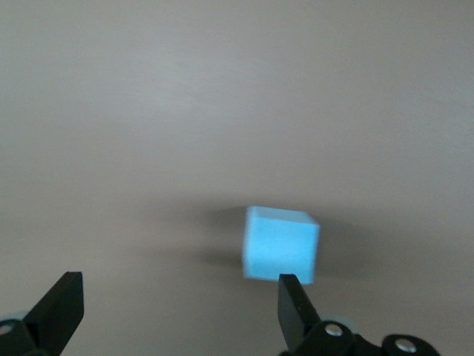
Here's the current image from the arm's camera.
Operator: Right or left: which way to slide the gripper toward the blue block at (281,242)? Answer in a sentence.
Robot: That's right.
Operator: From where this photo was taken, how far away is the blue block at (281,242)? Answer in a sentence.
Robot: It's 32 centimeters away.
